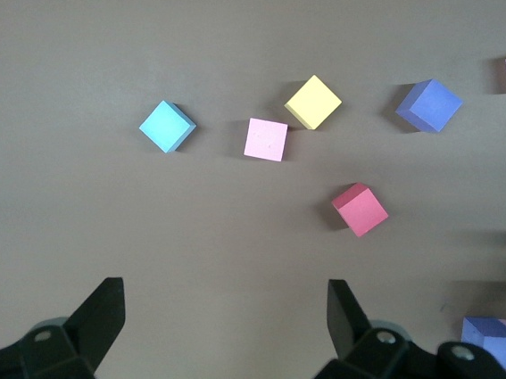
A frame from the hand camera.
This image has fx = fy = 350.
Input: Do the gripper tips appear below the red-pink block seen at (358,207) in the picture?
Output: yes
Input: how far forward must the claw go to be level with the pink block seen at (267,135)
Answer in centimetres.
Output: ~39.2 cm
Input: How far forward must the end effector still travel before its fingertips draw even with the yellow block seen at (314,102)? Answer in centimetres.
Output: ~38.6 cm
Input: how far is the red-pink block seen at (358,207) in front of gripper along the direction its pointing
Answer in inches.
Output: ~15.5 in
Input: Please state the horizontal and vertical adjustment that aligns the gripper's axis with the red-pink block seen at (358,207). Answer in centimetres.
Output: 18.9 cm right and 3.5 cm down
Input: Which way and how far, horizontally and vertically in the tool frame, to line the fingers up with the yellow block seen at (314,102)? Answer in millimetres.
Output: 114 mm right and 133 mm up
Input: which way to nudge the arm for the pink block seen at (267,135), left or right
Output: right
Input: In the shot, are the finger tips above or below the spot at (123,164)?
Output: below
